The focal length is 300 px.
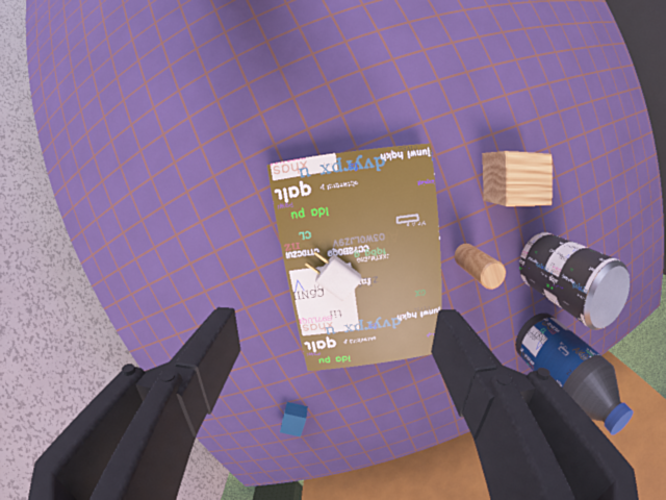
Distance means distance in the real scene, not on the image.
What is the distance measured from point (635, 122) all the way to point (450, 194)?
0.340 meters

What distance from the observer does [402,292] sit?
278 millimetres

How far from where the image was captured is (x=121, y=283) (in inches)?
12.37

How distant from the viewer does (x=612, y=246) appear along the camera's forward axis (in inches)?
11.52

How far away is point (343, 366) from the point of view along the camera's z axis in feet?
0.986

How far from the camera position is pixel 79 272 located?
356 millimetres

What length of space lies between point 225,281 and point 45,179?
0.378 m

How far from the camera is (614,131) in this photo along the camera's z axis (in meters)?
0.253

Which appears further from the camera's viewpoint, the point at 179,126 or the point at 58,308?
the point at 58,308

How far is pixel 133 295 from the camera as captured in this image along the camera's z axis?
318 mm

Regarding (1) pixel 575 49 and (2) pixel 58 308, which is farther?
(2) pixel 58 308

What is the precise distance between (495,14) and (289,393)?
1.687ft

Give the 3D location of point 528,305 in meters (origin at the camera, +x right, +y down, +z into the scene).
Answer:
(0.240, 0.069, 0.314)

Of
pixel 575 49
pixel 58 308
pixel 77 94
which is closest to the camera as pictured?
pixel 575 49

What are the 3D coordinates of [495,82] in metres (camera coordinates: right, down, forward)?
(0.171, -0.175, 0.251)

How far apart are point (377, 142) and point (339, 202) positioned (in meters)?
0.073

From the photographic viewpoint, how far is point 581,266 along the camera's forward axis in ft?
0.660

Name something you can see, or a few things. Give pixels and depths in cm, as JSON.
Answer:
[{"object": "cylinder", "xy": [480, 266], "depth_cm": 24.0}, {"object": "book", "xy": [370, 238], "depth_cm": 26.6}, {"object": "bottle", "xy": [573, 369], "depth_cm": 21.7}, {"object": "charger", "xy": [336, 276], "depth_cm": 25.7}, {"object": "block", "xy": [517, 178], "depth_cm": 22.9}, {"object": "can", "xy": [575, 278], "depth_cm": 20.2}]
